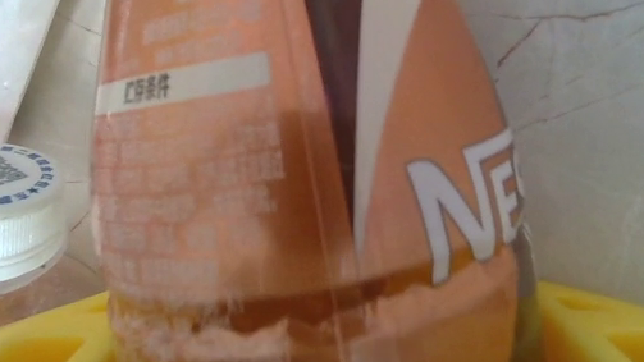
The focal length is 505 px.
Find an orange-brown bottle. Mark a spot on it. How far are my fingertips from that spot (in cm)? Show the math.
Where the fingertips would meet: pixel (343, 303), depth ≈ 9.3 cm
Orange-brown bottle: pixel (303, 125), depth ≈ 5.4 cm
Forward = object depth - fingertip depth = 5.4 - 9.3 = -3.9 cm
Right of the fingertips ≈ -0.5 cm
Down from the fingertips ≈ -3.4 cm
Straight-line distance = sqrt(forward^2 + right^2 + down^2) = sqrt((-3.9)^2 + (-0.5)^2 + (-3.4)^2) = 5.2 cm
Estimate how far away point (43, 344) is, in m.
0.070
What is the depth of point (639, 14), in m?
0.073
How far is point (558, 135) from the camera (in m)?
0.081
